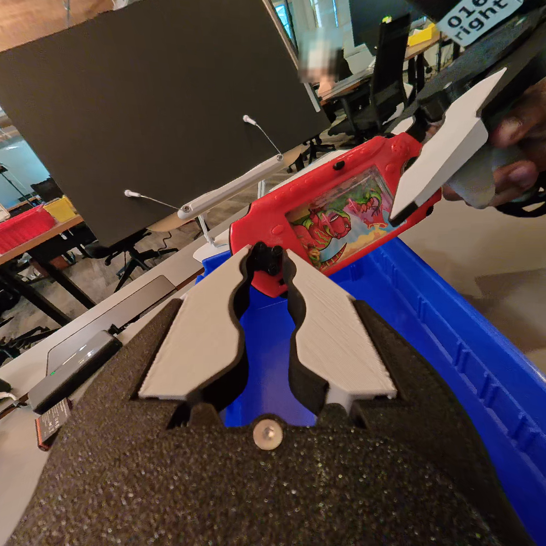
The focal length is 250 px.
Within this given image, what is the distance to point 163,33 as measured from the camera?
0.395 metres

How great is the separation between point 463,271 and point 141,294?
1.848ft

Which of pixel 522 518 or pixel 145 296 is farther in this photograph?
pixel 145 296

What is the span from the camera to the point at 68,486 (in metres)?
0.047

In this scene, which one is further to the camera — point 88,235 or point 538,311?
point 88,235

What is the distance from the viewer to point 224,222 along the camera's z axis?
2.282 feet

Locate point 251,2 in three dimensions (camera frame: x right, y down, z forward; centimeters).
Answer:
(-3.8, -46.8, 43.7)

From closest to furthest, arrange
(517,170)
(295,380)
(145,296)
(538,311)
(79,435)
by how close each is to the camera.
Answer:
(79,435) < (295,380) < (517,170) < (538,311) < (145,296)

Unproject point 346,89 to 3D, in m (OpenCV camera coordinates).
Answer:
(0.622, -1.565, 2.168)

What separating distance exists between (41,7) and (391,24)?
5754 millimetres

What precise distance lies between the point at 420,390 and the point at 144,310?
0.510m

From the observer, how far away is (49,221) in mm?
1392

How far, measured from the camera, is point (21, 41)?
424.7 centimetres

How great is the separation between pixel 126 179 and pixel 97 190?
0.146 ft

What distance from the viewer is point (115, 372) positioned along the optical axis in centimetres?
6.7

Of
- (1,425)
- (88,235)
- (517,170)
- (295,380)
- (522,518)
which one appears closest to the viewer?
(295,380)

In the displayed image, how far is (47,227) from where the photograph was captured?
53.26 inches

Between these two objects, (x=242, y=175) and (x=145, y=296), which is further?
(x=145, y=296)

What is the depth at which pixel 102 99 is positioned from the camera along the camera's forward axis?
37.3 centimetres

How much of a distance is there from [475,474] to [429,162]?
144mm

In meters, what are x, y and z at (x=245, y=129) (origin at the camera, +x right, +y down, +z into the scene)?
(-0.050, -0.251, 0.442)

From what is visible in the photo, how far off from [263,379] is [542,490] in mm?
209

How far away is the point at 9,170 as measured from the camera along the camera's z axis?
4.082 meters
